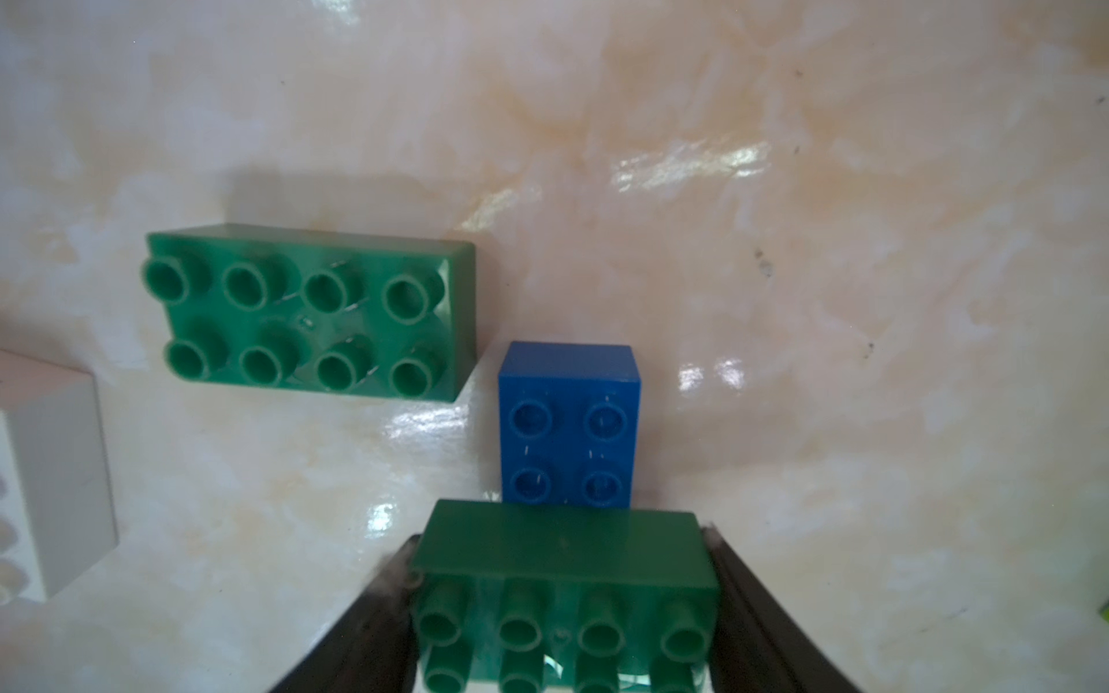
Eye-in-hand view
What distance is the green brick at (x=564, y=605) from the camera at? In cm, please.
Looks like 7.9 cm.
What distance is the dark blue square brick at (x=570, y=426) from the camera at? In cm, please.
Looks like 8.5 cm.
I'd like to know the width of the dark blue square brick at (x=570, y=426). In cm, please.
That'd be about 3.0 cm.
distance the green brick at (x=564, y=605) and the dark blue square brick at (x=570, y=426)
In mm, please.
I'd say 33 mm.
